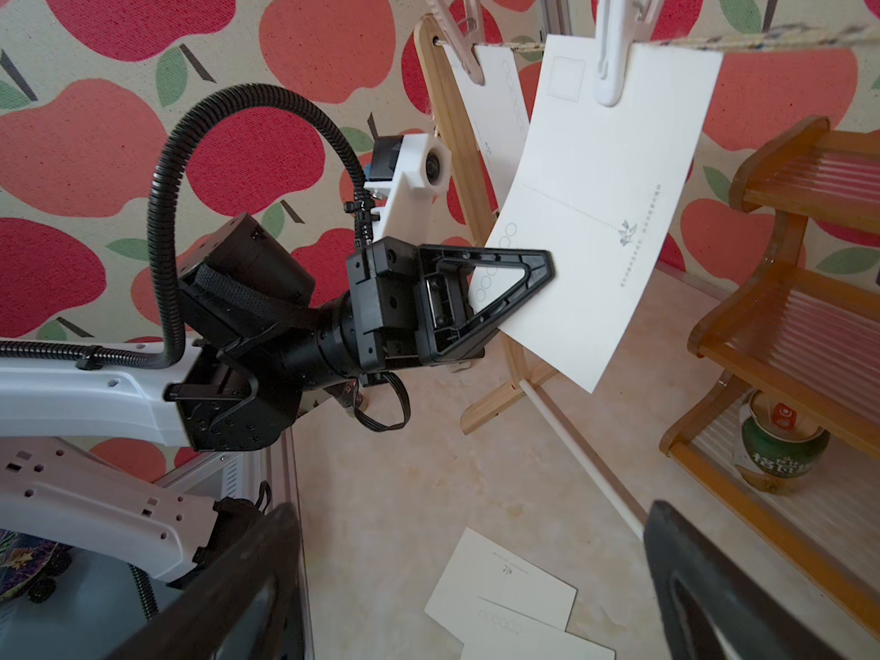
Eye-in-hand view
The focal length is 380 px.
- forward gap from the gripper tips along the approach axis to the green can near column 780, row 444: 186mm
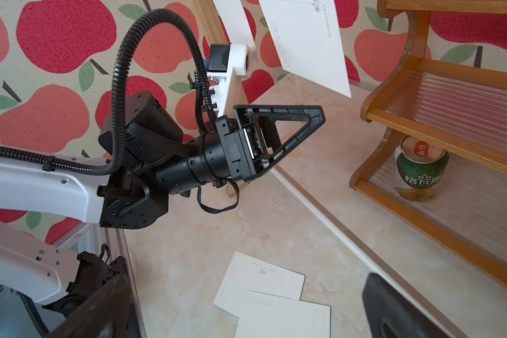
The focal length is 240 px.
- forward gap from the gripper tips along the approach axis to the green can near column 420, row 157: 238mm
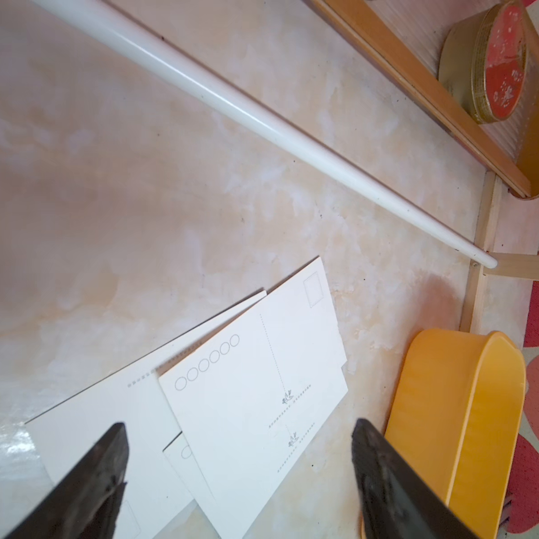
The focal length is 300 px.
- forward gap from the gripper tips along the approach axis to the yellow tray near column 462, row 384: 123mm
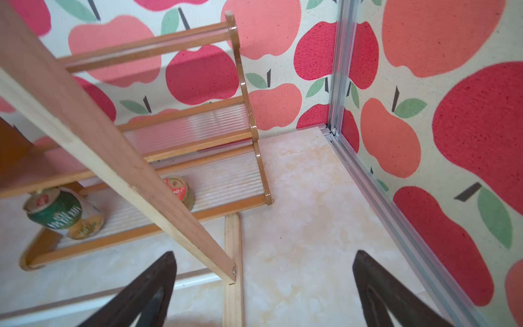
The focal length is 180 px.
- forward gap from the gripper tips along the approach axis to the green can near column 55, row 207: 193mm
